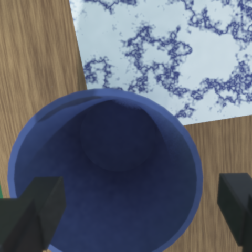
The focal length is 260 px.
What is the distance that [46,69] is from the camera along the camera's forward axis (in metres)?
0.20

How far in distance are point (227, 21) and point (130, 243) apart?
0.16 m

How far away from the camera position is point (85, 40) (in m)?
0.19

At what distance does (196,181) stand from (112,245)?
0.196 feet

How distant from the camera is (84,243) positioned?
0.14 m

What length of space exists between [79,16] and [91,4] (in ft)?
0.04

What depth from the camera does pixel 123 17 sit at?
18.4 centimetres

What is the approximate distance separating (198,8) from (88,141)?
0.410 ft

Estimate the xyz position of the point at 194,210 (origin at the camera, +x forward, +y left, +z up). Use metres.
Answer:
(0.125, -0.033, -0.041)

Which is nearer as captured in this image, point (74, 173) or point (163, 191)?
point (163, 191)

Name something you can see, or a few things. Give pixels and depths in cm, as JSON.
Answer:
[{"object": "cup", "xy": [111, 170], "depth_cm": 20.9}]

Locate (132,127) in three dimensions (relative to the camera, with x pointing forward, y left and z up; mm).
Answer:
(199, -5, -1)

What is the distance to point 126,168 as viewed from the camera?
0.21 m

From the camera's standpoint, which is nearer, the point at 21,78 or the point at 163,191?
the point at 163,191

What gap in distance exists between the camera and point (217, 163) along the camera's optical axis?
0.687 feet

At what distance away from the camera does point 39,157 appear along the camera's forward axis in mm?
144

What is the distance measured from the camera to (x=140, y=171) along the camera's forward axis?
197mm
